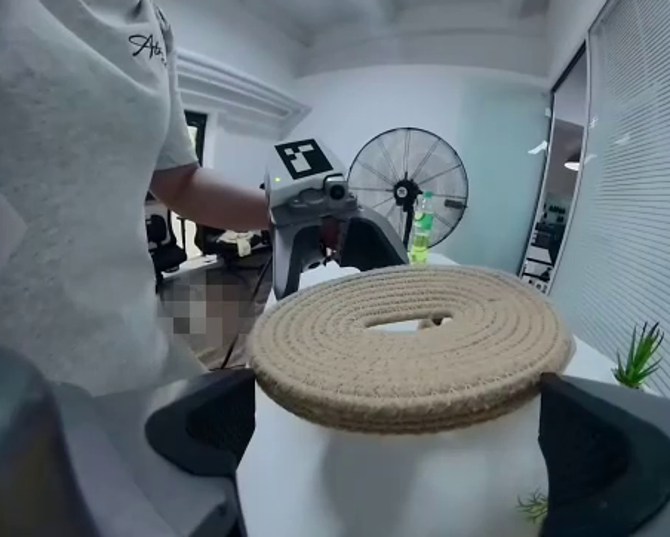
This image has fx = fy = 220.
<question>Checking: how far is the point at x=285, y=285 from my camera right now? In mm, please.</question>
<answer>198 millimeters</answer>
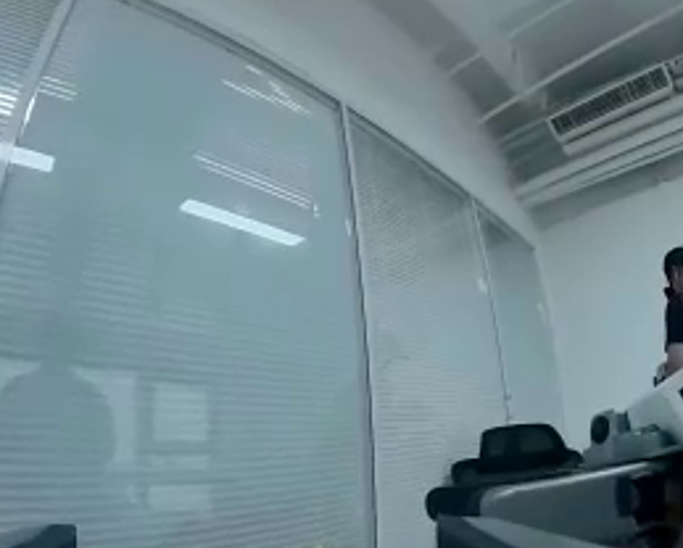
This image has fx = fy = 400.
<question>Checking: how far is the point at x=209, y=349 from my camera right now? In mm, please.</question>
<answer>879 millimeters</answer>
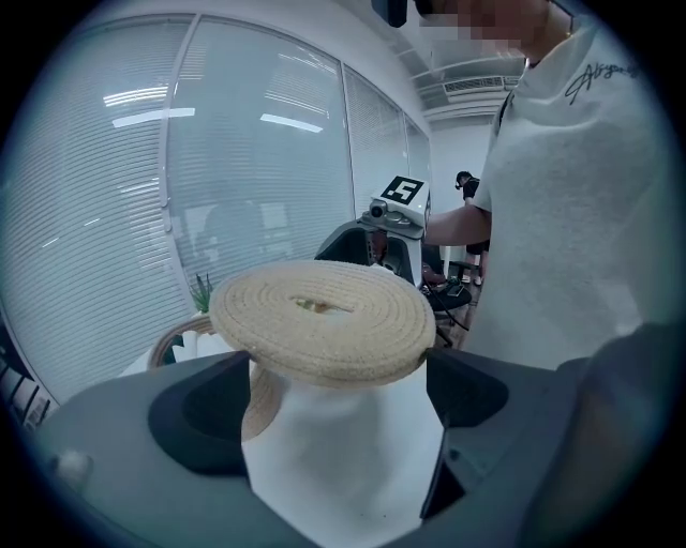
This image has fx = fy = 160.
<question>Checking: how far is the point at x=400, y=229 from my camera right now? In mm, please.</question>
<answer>231 millimeters</answer>
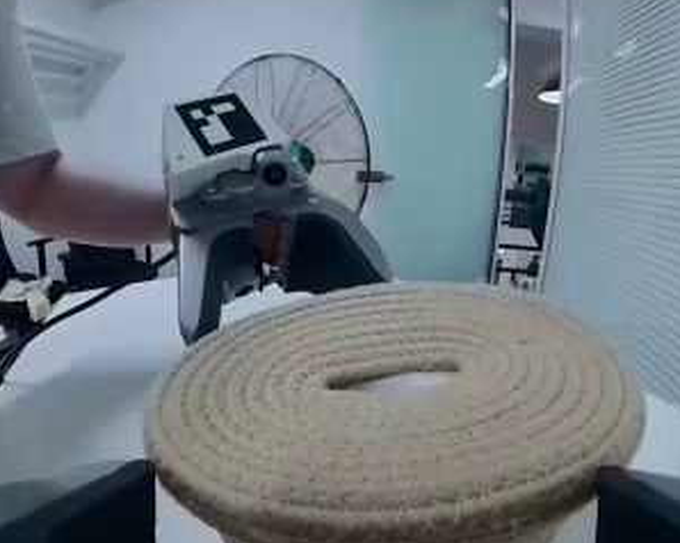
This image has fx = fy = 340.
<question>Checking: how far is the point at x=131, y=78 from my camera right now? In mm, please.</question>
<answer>2255 millimeters</answer>
